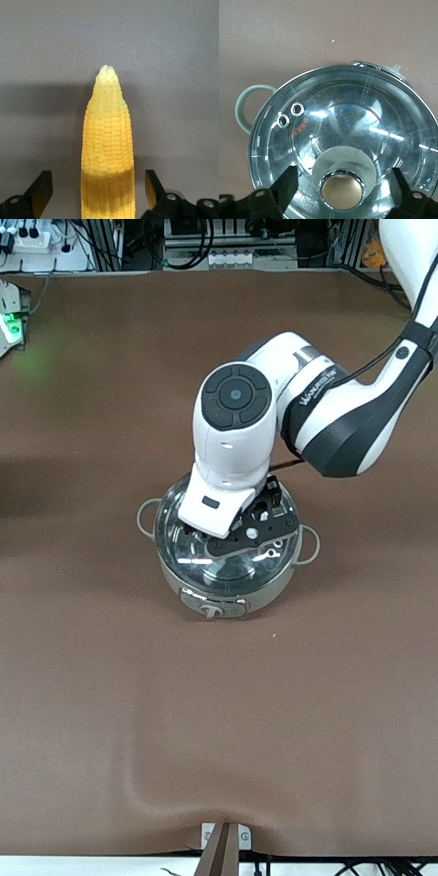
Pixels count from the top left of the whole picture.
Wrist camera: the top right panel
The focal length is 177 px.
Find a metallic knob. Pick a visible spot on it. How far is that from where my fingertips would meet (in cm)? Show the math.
Where the fingertips would meet: pixel (344, 178), depth ≈ 16.4 cm
Metallic knob: pixel (343, 190), depth ≈ 15.8 cm
Forward = object depth − fingertip depth = 15.8 − 16.4 = -0.6 cm
Right of the fingertips ≈ -0.1 cm
Down from the fingertips ≈ 0.9 cm
Straight-line distance = √(forward² + right² + down²) = √((-0.6)² + (-0.1)² + 0.9²) = 1.1 cm
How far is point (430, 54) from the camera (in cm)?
32.3
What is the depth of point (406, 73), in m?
0.328
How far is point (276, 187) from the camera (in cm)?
11.7
